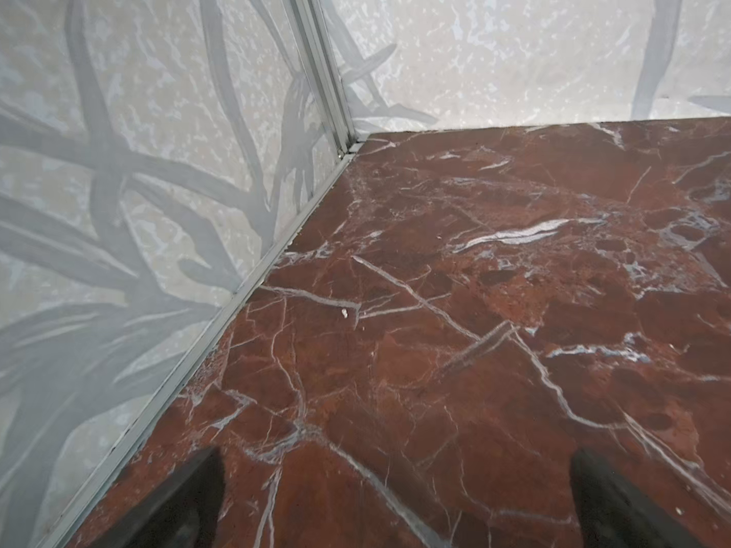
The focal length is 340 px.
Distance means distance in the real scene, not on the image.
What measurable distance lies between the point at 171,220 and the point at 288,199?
0.160 metres

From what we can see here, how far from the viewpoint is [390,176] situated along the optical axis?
0.398m

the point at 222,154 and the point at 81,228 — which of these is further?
the point at 222,154

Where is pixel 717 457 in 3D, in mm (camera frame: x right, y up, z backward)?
(168, -82, -147)

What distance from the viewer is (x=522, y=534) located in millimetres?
153

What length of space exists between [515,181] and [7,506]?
46.1 centimetres

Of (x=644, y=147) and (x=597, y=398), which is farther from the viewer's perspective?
(x=644, y=147)

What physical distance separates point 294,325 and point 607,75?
0.418 m

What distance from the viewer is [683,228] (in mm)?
237

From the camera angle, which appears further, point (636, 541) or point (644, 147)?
point (644, 147)

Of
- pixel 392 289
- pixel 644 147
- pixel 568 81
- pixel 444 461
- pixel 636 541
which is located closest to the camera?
pixel 636 541

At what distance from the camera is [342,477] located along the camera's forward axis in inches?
7.67

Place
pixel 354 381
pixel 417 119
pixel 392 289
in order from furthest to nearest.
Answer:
1. pixel 417 119
2. pixel 392 289
3. pixel 354 381

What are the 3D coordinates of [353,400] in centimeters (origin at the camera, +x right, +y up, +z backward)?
(-0.7, -7.6, -22.4)

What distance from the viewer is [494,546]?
0.153 meters

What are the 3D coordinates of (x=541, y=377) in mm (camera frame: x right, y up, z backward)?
(106, -58, -197)

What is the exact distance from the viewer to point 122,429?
31.9 centimetres

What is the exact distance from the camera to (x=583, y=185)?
298 mm

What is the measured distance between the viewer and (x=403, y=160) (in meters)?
0.415

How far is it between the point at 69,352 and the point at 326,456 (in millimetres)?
222

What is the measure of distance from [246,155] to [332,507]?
35.1 centimetres

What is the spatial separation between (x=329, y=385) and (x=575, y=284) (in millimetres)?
185

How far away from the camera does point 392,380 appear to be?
0.740 ft
